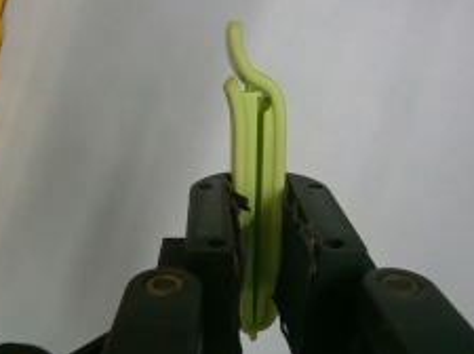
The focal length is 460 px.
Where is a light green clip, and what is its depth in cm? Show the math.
Position in the image: (258, 108)
Endpoints: (235, 180), (285, 177)
Apparent size = √((285 - 235)² + (180 - 177)²) = 50 px
True size ≈ 1.1 cm
Depth = focal length · true size / apparent size = 460 · 1.1 / 50 = 10.1 cm
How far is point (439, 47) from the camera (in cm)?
24.2
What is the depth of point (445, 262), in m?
0.248
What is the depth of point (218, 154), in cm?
25.0
